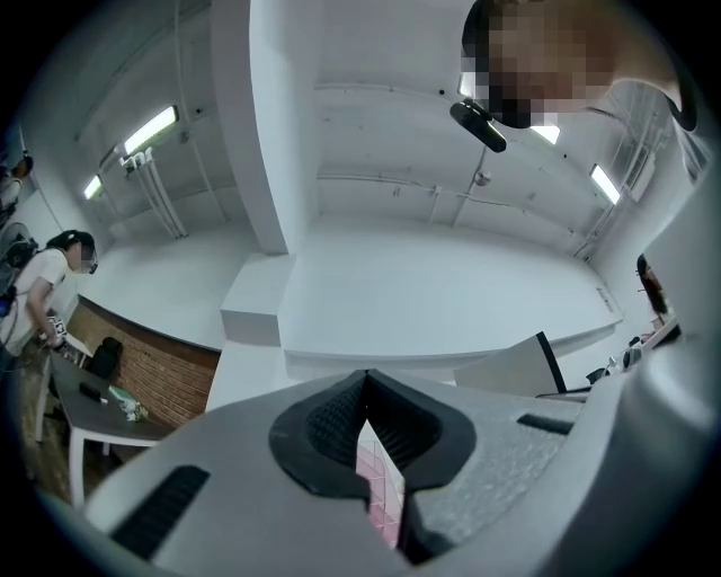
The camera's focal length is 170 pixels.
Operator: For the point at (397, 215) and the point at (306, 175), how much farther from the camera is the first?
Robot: 0.64m
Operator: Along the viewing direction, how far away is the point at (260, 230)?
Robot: 1.08m
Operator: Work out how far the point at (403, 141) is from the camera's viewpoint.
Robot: 1.55m
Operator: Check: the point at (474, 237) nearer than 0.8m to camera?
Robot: No
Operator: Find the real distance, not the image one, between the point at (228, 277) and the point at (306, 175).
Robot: 1.23m
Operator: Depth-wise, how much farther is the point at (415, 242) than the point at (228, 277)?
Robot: 0.37m
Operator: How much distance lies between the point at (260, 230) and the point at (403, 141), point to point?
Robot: 1.79m
